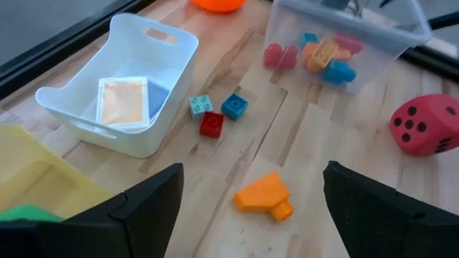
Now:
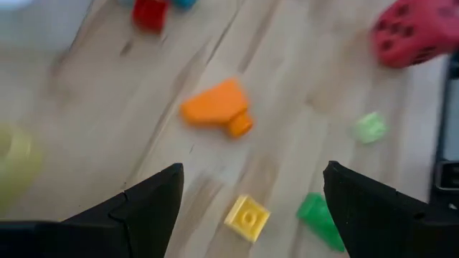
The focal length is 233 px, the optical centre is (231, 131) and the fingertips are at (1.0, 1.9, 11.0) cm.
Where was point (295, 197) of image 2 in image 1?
out of view
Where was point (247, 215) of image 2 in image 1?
out of view
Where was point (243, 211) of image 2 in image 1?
out of view
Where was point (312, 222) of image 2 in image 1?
out of view
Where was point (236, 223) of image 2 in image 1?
out of view
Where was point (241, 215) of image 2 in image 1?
out of view
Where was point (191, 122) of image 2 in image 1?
[242, 208]
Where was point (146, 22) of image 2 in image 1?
[209, 130]
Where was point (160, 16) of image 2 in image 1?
[219, 126]
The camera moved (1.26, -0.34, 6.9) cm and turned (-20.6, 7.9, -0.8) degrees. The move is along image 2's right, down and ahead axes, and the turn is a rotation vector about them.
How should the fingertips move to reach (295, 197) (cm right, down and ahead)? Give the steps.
In image 1: out of view, so can't triangulate
Depth ≈ 27.0 cm
Right of the camera = (x - centre x) * depth / focal length = (295 - 231) * 27.0 / 233 = 7.4 cm
Down from the camera = (y - centre y) * depth / focal length = (197 - 131) * 27.0 / 233 = 7.6 cm
Offset = (right, down, depth) - fingertips = (7.4, 7.6, 27.0) - (1.0, 1.9, 11.0) = (6.4, 5.7, 16.0) cm
Would closing now pinch that exact spot? no
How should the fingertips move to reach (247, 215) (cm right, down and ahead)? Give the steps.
In image 1: out of view, so can't triangulate
Depth ≈ 23.0 cm
Right of the camera = (x - centre x) * depth / focal length = (247 - 231) * 23.0 / 233 = 1.6 cm
Down from the camera = (y - centre y) * depth / focal length = (215 - 131) * 23.0 / 233 = 8.3 cm
Offset = (right, down, depth) - fingertips = (1.6, 8.3, 23.0) - (1.0, 1.9, 11.0) = (0.6, 6.4, 12.0) cm
Would closing now pinch that exact spot? no
